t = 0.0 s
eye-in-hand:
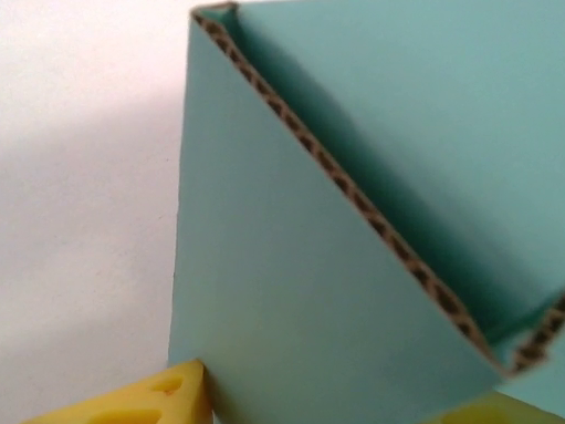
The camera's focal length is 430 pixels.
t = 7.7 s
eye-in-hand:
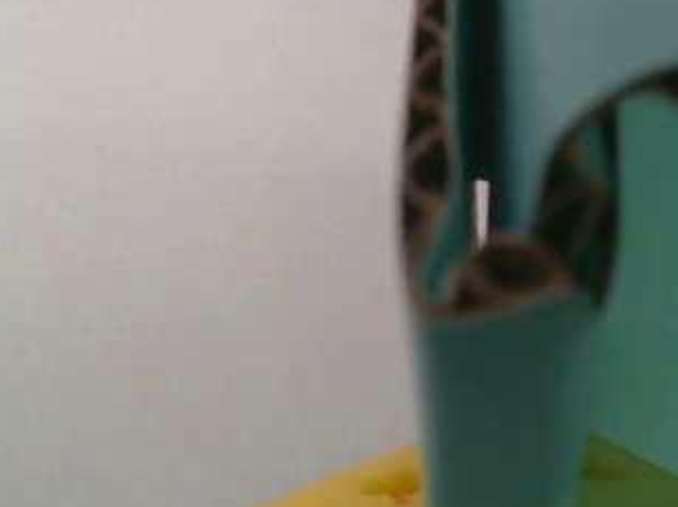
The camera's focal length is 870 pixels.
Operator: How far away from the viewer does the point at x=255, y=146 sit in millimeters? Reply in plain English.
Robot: The distance between the lens and the point at x=255, y=146 is 200 millimeters.
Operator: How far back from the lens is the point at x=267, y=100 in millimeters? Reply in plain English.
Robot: Looking through the camera, the point at x=267, y=100 is about 204 millimeters away.
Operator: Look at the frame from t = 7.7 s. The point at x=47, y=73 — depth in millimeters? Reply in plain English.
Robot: By my estimate, the point at x=47, y=73 is 206 millimeters from the camera.
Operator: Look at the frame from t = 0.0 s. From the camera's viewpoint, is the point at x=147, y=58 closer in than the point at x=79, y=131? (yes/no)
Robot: No
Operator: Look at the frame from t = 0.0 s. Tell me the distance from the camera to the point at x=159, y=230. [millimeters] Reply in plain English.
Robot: The camera's distance to the point at x=159, y=230 comes out to 137 millimeters.
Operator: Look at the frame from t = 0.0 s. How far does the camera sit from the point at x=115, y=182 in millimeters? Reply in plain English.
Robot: The image puts the point at x=115, y=182 at a depth of 141 millimeters.
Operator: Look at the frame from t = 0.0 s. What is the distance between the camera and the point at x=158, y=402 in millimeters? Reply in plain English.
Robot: The z-distance from the camera to the point at x=158, y=402 is 70 millimeters.
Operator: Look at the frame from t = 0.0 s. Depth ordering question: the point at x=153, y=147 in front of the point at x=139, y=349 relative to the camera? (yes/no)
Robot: No
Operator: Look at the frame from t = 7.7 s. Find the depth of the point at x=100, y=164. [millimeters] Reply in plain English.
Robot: The depth of the point at x=100, y=164 is 198 millimeters.
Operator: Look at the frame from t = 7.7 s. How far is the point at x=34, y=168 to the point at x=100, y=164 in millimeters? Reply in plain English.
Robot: As the crow flies, the point at x=34, y=168 to the point at x=100, y=164 is 14 millimeters.
